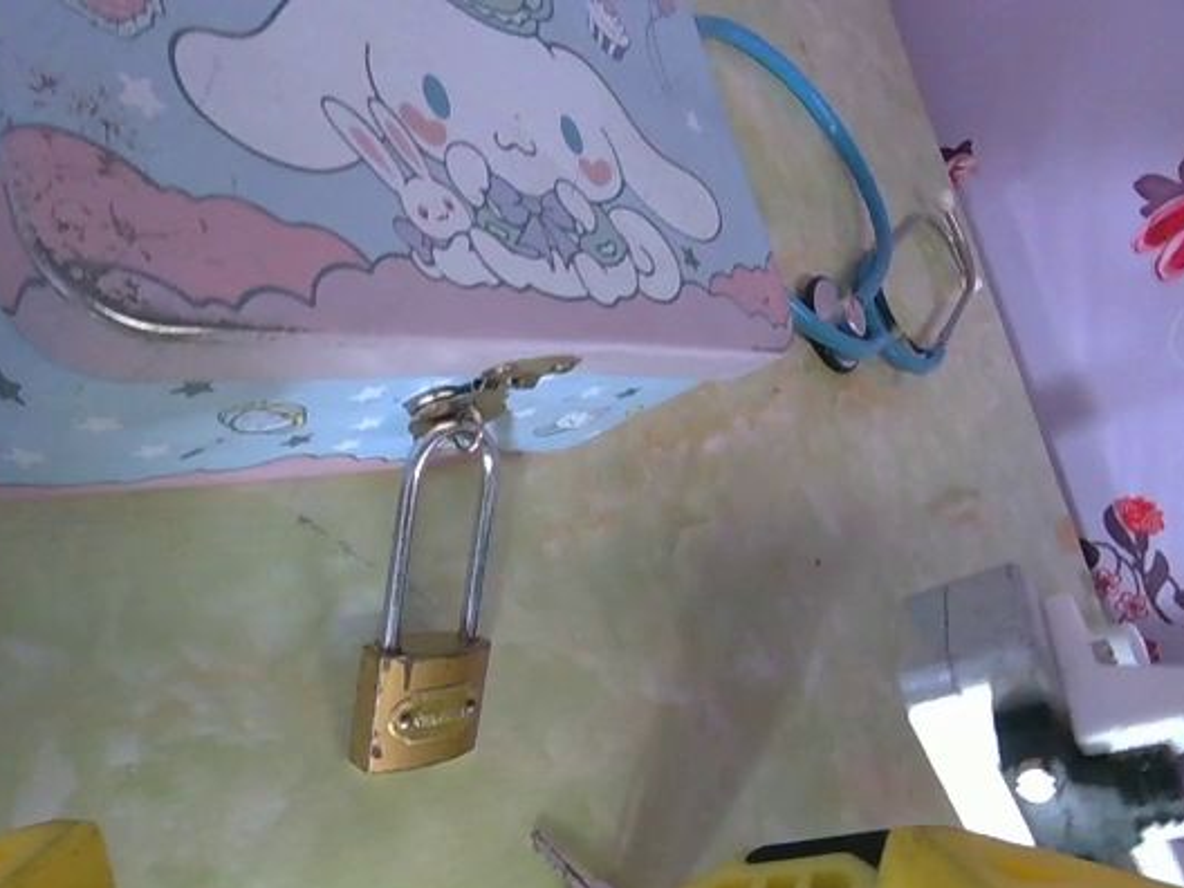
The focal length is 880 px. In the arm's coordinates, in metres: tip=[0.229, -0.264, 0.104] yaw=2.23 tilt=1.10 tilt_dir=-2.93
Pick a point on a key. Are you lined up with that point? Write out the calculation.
Key: at (568, 871)
Going straight down, the gripper lands at: (170, 854)
Error right in the image ≈ 0.100 m
Error up in the image ≈ 0.002 m
Image right, in the arm's axes = (cos(yaw), sin(yaw)) = (cos(2.23), sin(2.23)) = (-0.612, 0.790)
Image up, in the arm's axes = (-sin(yaw), cos(yaw)) = (-0.790, -0.612)
Move = error right × image right + error up × image up = 0.100 × (-0.612, 0.790) + 0.002 × (-0.790, -0.612) = (-0.063, 0.078) m
New position = tip + move = (0.229, -0.264) + (-0.063, 0.078) = (0.166, -0.186) m
Distance to move = √((-0.063)² + 0.078²) = 0.100 m
Lined up (within 0.02 m)? 0.100 ≥ 0.02, so no
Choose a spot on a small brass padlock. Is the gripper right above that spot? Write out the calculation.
Small brass padlock: at (422, 709)
Going straight down, the gripper lands at: (170, 854)
Error right in the image ≈ 0.042 m
Error up in the image ≈ 0.030 m
Image right, in the arm's axes = (cos(yaw), sin(yaw)) = (cos(2.23), sin(2.23)) = (-0.612, 0.790)
Image up, in the arm's axes = (-sin(yaw), cos(yaw)) = (-0.790, -0.612)
Move = error right × image right + error up × image up = 0.042 × (-0.612, 0.790) + 0.030 × (-0.790, -0.612) = (-0.049, 0.015) m
New position = tip + move = (0.229, -0.264) + (-0.049, 0.015) = (0.180, -0.249) m
Distance to move = √((-0.049)² + 0.015²) = 0.051 m
Lined up (within 0.02 m)? 0.051 ≥ 0.02, so no
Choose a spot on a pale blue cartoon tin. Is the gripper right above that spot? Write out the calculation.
Pale blue cartoon tin: at (303, 202)
Going straight down, the gripper lands at: (170, 854)
Error right in the image ≈ -0.025 m (measured parallel to the ground, though from here the point appears right of the landing spot)
Error up in the image ≈ 0.080 m
Image right, in the arm's axes = (cos(yaw), sin(yaw)) = (cos(2.23), sin(2.23)) = (-0.612, 0.790)
Image up, in the arm's axes = (-sin(yaw), cos(yaw)) = (-0.790, -0.612)
Move = error right × image right + error up × image up = -0.025 × (-0.612, 0.790) + 0.080 × (-0.790, -0.612) = (-0.048, -0.069) m
New position = tip + move = (0.229, -0.264) + (-0.048, -0.069) = (0.181, -0.333) m
Distance to move = √((-0.048)² + (-0.069)²) = 0.084 m
Lined up (within 0.02 m)? 0.084 ≥ 0.02, so no
